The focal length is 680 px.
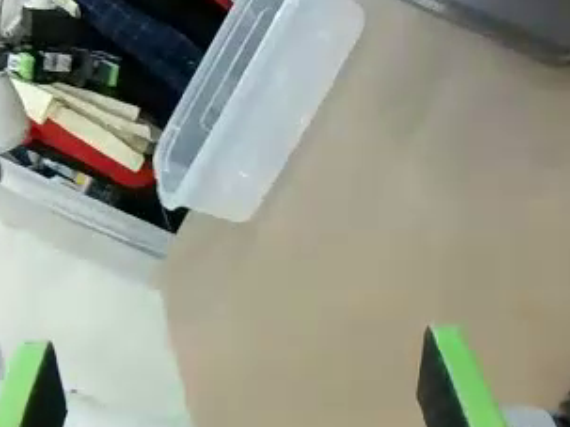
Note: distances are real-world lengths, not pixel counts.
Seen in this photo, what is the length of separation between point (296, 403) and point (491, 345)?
21.6 cm

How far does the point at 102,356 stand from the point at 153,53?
973mm

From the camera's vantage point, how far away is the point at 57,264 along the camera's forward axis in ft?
6.480

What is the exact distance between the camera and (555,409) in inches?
13.16

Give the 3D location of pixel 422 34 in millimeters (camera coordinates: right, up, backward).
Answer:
(134, 169, -627)

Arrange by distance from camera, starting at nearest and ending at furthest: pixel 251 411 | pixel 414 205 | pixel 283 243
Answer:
1. pixel 414 205
2. pixel 251 411
3. pixel 283 243

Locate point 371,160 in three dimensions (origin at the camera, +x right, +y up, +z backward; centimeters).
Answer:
(8.0, 4.8, -61.7)

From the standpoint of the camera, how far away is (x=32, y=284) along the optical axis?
1.970m

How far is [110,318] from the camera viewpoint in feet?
6.801

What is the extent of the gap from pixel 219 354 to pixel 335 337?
0.718 feet

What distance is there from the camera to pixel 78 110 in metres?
1.954

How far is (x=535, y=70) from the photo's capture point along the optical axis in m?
0.462

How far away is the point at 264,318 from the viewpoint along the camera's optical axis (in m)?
0.674

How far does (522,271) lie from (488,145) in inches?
4.56

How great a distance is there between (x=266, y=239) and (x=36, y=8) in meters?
0.386

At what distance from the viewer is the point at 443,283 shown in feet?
1.525

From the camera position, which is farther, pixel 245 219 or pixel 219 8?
pixel 219 8

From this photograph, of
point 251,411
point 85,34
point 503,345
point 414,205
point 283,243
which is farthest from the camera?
point 85,34

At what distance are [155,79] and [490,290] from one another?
1701 millimetres

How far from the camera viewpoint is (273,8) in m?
0.840

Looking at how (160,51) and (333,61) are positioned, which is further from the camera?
(160,51)

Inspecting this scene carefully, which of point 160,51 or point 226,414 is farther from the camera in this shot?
point 160,51

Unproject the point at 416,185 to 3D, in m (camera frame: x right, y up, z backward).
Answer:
(0.107, 0.022, -0.541)
